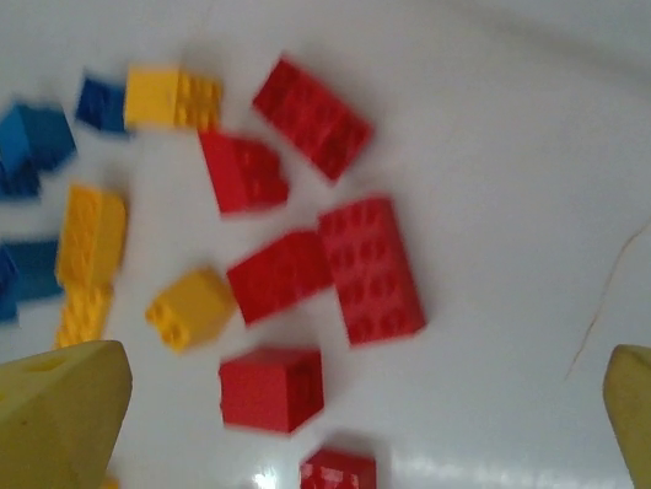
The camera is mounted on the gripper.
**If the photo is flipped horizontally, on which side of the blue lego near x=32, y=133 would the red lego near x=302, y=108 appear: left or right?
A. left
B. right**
A

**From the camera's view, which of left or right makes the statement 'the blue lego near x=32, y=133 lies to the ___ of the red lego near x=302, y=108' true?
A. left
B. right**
A

